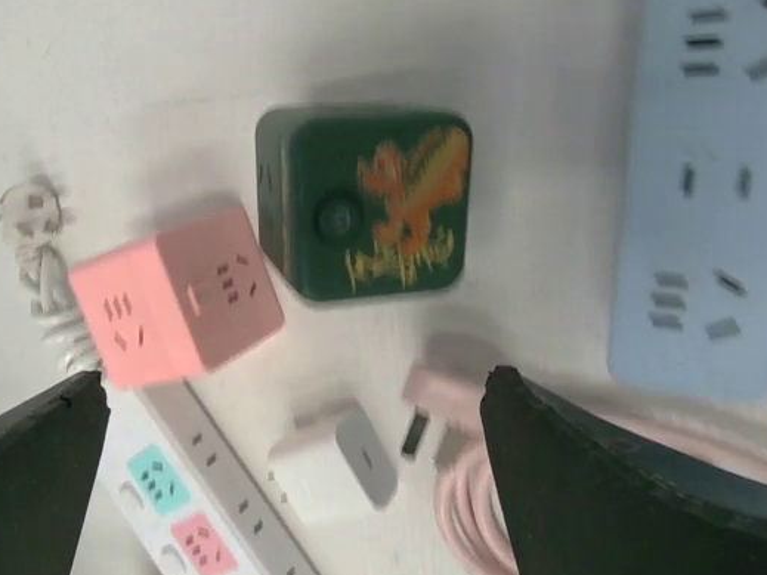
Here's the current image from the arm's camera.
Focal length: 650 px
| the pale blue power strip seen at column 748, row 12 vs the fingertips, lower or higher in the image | higher |
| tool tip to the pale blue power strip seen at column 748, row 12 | 14.2 cm |
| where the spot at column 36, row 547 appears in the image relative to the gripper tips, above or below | below |
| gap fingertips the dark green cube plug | 6.9 cm |
